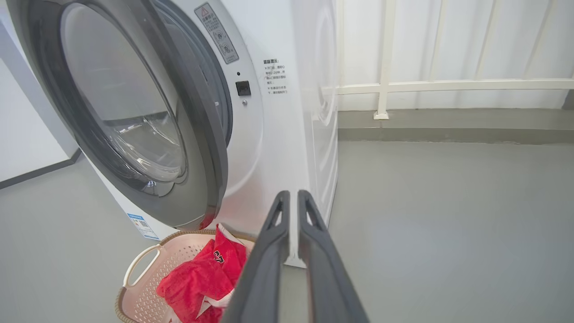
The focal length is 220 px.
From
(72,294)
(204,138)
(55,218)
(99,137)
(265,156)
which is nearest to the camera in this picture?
(204,138)

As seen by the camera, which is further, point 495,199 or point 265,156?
point 495,199

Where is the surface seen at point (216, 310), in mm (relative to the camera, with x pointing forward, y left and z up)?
(393, 129, -272)

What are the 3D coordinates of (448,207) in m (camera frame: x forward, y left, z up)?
(0.588, -0.436, -0.127)

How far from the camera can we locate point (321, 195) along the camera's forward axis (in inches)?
18.48

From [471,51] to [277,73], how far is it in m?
0.882

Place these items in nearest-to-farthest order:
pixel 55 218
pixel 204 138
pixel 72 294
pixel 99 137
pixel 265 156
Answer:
pixel 204 138
pixel 265 156
pixel 99 137
pixel 72 294
pixel 55 218

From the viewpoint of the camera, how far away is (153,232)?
24.81 inches

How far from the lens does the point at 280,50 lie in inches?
10.81

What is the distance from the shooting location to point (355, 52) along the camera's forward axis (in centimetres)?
85.2

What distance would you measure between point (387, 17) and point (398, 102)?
1.112 ft

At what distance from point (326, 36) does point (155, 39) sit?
0.334 m

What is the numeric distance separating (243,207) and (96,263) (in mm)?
551

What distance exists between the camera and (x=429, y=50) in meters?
0.809

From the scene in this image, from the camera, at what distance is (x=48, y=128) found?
1.051 meters

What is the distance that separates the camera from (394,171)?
0.742m

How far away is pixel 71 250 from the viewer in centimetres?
67.7

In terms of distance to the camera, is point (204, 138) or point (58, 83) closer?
point (204, 138)

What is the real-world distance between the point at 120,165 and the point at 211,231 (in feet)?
0.788

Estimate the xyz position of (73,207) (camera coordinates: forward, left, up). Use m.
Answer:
(0.872, 0.893, -0.195)

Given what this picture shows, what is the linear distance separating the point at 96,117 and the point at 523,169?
45.57 inches

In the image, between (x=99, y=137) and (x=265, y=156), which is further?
(x=99, y=137)

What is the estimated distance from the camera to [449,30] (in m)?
0.759
